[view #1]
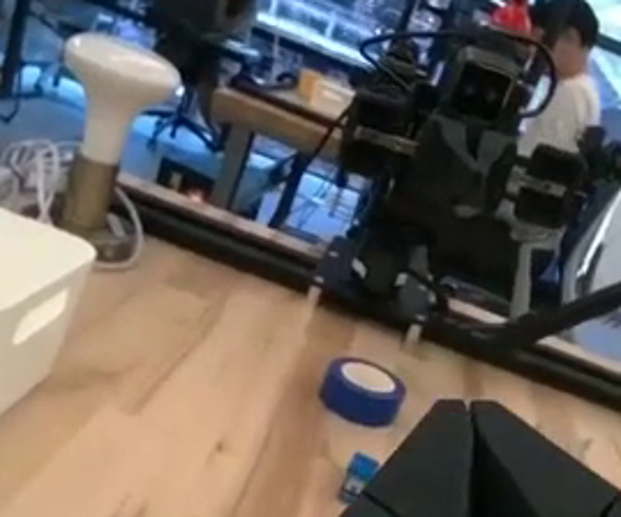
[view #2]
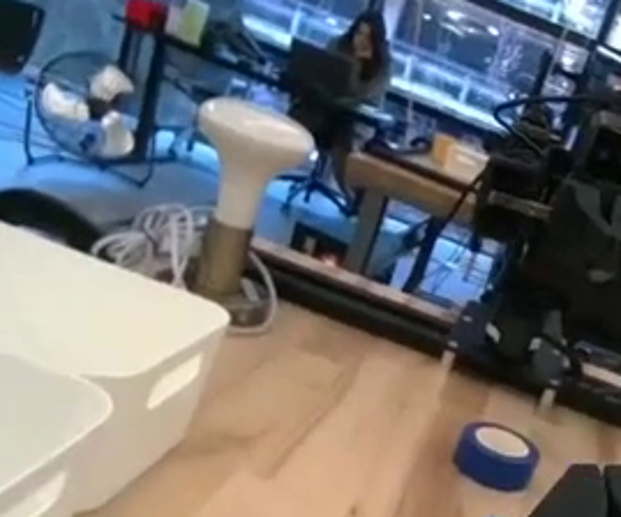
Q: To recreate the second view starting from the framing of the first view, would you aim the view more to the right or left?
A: Left.
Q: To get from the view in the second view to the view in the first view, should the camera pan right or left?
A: Right.
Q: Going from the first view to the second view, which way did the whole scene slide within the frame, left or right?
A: Right.
